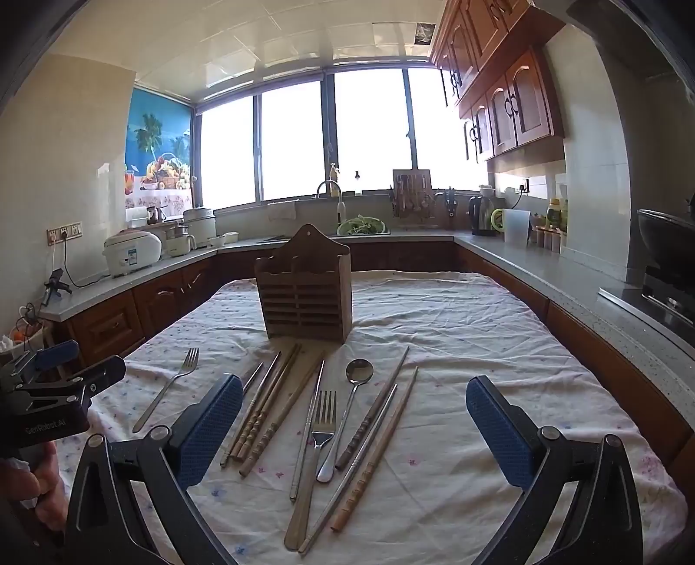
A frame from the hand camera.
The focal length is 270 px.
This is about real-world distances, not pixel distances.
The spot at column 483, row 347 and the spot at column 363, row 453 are 25.2 cm apart.
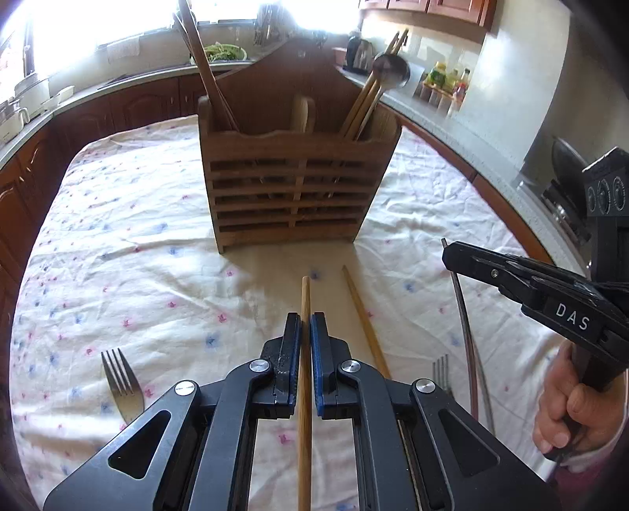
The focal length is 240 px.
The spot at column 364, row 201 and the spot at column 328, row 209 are 3.4 cm apart.
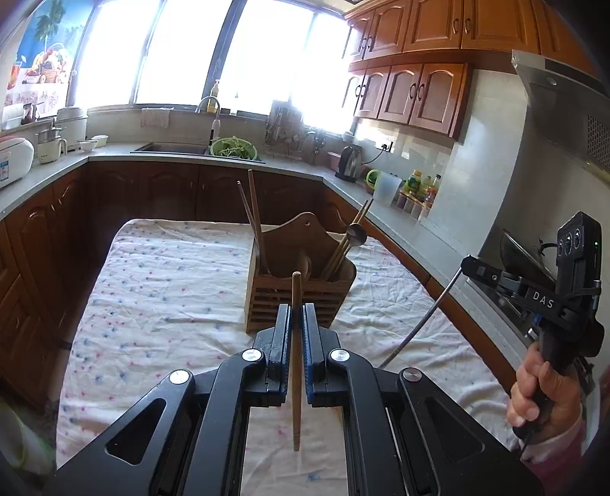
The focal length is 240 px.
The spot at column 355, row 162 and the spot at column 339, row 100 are 73.7 cm apart.
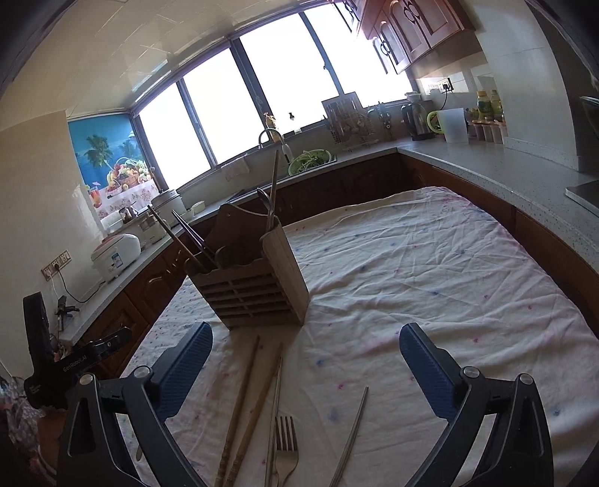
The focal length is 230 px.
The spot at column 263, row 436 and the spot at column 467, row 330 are 24.5 cm apart.
